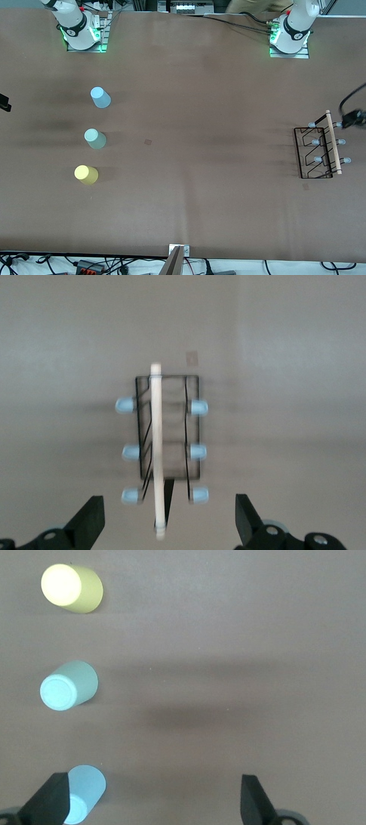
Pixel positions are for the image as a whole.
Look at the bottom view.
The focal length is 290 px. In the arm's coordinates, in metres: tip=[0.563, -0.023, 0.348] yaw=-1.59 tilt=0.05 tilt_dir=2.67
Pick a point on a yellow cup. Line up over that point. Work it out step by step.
Yellow cup: at (71, 588)
Going straight down, the gripper lands at: (174, 676)
Gap right in the image ≈ -0.139 m
Gap up in the image ≈ 0.139 m
Image right, in the arm's axes = (cos(yaw), sin(yaw)) = (cos(-1.59), sin(-1.59)) = (-0.019, -1.000)
Image up, in the arm's axes = (-sin(yaw), cos(yaw)) = (1.000, -0.019)
Move = gap right × image right + gap up × image up = -0.139 × (-0.019, -1.000) + 0.139 × (1.000, -0.019) = (0.142, 0.136) m
Goal = tip + move = (0.563, -0.023) + (0.142, 0.136) = (0.705, 0.113) m
Distance to move = √(0.142² + 0.136²) = 0.197 m
Already lined up (within 0.02 m)? 0.197 ≥ 0.02, so no
